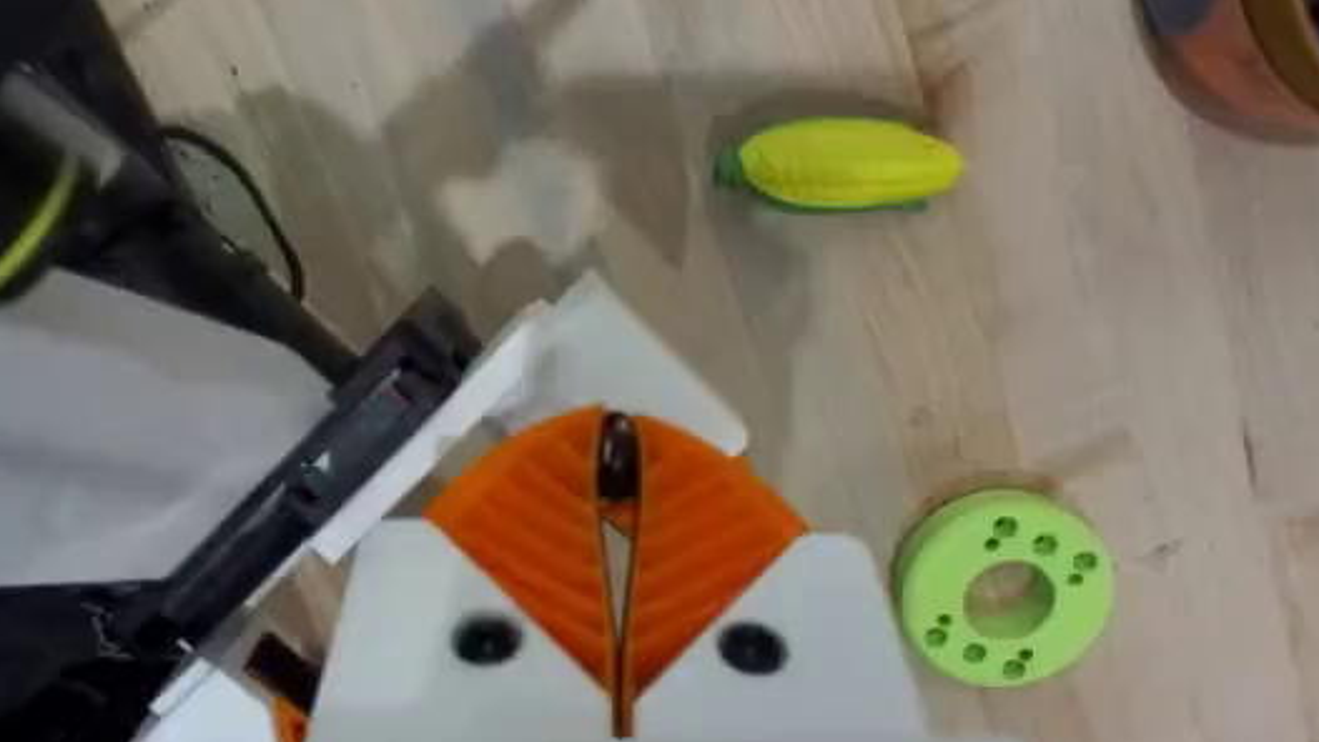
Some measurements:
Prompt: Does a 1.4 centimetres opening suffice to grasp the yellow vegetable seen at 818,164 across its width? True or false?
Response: false

